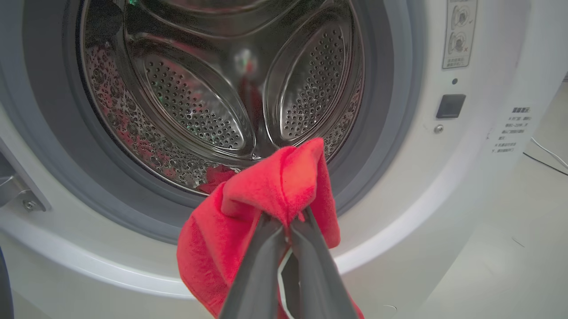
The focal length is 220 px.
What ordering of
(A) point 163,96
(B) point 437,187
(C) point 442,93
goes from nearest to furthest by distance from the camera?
(C) point 442,93, (B) point 437,187, (A) point 163,96

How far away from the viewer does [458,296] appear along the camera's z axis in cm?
48.8

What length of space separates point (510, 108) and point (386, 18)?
0.13 m

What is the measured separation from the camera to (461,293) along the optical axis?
495 mm

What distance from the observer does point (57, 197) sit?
19.5cm

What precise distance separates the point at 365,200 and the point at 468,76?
0.14 metres

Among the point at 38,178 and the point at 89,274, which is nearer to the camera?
the point at 38,178

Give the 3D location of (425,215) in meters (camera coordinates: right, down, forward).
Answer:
(0.156, 0.048, 0.235)

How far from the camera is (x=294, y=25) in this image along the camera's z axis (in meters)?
0.40

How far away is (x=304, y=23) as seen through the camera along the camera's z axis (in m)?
0.40

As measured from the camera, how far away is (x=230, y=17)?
388 mm

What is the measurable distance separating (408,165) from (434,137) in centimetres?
3.5

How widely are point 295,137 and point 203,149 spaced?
0.24 metres

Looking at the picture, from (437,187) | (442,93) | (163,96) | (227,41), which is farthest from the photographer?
(163,96)

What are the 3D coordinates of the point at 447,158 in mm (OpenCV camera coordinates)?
(165, -14, 215)

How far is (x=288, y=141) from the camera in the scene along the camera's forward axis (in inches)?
21.82

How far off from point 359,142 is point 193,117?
44.9 cm

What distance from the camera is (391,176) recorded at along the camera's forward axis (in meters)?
0.22

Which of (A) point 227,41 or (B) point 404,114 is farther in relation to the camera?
(A) point 227,41

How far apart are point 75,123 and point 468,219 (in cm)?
42.1

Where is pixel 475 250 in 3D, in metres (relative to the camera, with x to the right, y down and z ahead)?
(0.539, 0.220, 0.592)

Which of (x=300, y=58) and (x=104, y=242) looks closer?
(x=104, y=242)

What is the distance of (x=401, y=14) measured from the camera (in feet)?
0.46
